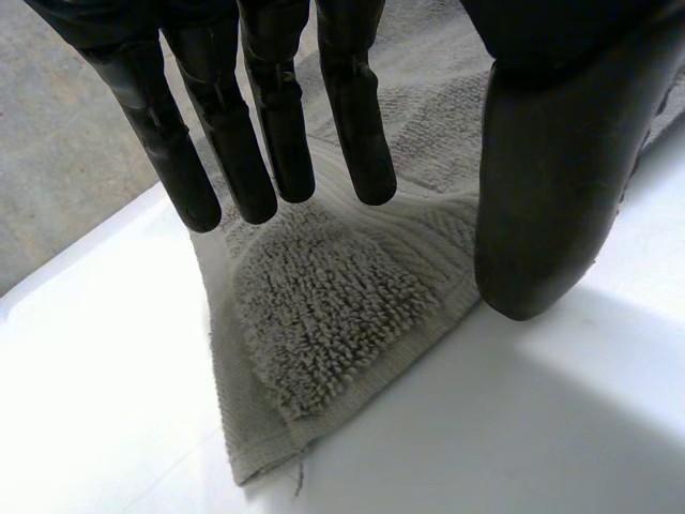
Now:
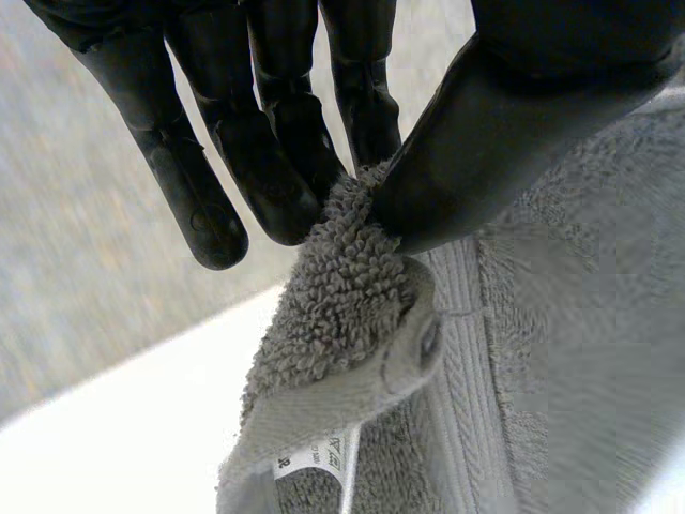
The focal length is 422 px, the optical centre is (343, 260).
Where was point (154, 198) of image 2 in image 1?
[66, 48]
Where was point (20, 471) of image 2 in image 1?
out of view
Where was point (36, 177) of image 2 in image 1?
out of view
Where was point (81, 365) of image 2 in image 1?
[36, 259]
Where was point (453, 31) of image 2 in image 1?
out of view
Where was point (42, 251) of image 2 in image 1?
out of view
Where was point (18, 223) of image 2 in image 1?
out of view
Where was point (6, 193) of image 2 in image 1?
out of view
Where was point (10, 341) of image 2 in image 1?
out of view
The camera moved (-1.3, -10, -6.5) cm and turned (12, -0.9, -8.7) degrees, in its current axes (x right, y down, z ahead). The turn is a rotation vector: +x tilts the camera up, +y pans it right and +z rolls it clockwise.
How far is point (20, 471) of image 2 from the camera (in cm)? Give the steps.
Same point in image 1: out of view, so can't triangulate
Depth by eye ≈ 44.6 cm
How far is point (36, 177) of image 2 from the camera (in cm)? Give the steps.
Same point in image 1: out of view, so can't triangulate
Depth by eye ≈ 54.5 cm
